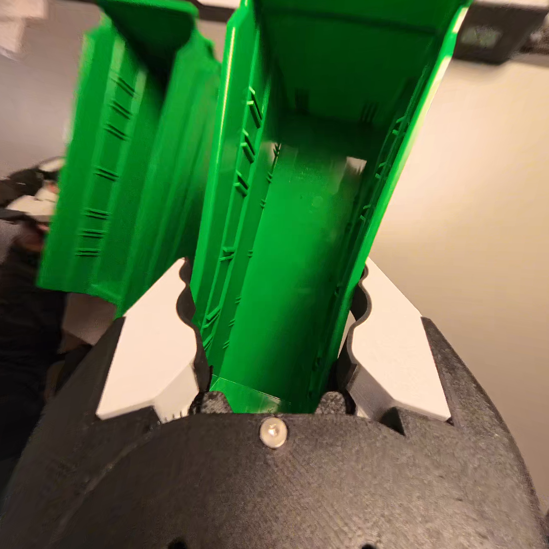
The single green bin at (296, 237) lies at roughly 20.4 centimeters from the camera.
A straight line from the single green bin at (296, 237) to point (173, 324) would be 14.4 centimeters long.
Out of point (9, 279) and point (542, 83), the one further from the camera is point (9, 279).
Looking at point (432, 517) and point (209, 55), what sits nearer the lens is point (432, 517).
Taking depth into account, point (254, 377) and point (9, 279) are 45.1 centimeters apart.
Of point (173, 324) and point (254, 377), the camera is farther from point (254, 377).
